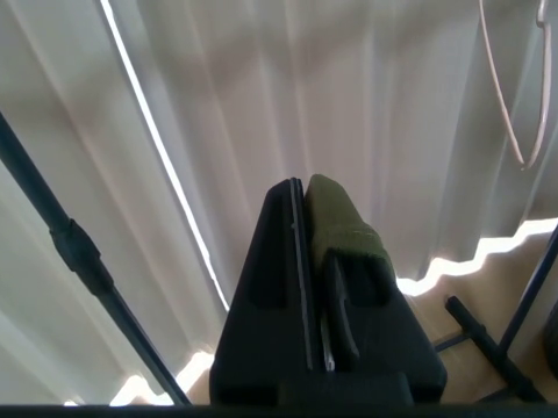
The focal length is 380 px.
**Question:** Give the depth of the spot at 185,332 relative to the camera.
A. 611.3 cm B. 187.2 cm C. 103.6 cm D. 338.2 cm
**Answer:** C

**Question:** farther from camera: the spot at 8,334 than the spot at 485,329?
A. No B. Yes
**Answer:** A

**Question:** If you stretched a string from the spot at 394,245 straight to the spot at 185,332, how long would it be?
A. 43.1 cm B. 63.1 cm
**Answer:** B

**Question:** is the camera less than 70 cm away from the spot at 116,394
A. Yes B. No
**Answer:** B

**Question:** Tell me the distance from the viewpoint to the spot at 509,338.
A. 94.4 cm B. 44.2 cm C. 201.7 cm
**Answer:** A

